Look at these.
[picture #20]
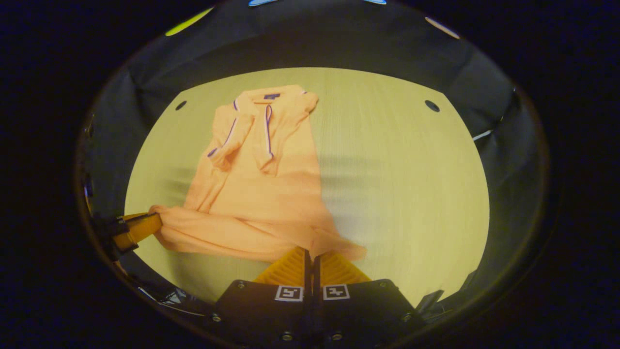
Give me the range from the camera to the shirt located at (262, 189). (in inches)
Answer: 9.0 inches
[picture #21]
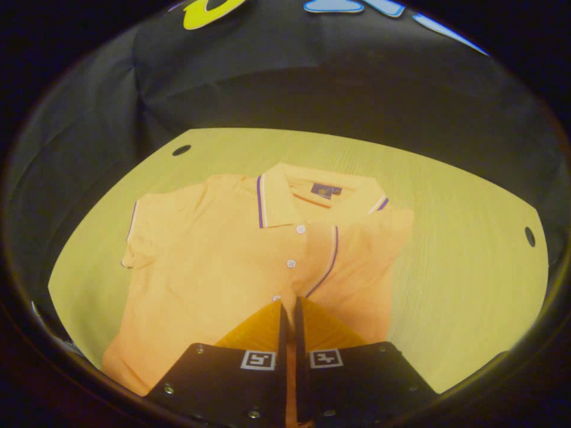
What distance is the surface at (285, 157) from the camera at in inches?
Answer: 13.0 inches
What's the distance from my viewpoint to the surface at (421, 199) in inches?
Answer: 9.0 inches
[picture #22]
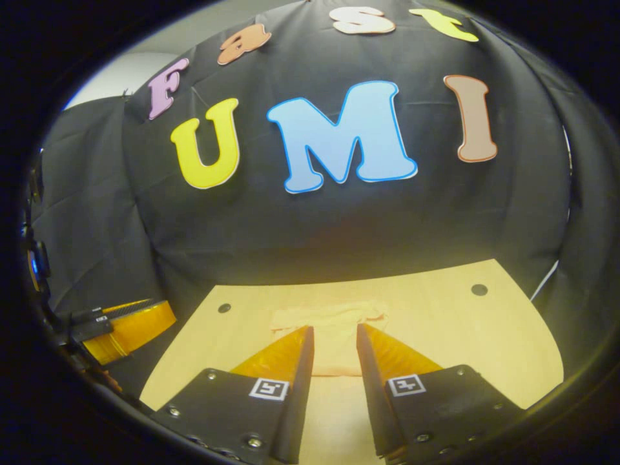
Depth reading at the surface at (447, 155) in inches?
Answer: 17.3 inches
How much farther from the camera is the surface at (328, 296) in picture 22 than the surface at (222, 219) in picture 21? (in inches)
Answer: 16.6 inches
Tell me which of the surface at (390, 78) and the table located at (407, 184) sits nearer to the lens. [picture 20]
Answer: the table located at (407, 184)
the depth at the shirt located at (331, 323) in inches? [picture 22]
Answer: 20.6 inches
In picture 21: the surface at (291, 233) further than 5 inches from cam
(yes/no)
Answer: yes
